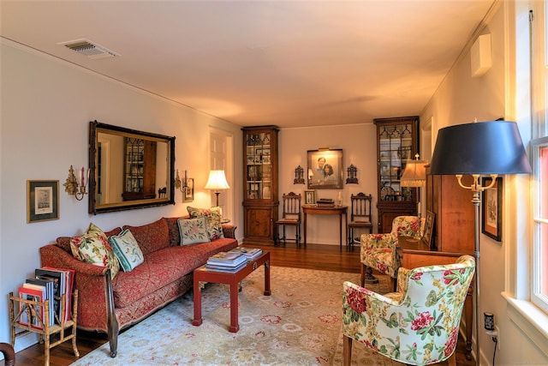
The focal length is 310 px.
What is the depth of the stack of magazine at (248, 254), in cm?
335.1
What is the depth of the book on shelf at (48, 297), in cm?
239.5
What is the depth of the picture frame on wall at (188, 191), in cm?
487.9
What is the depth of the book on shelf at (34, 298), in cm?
238.3
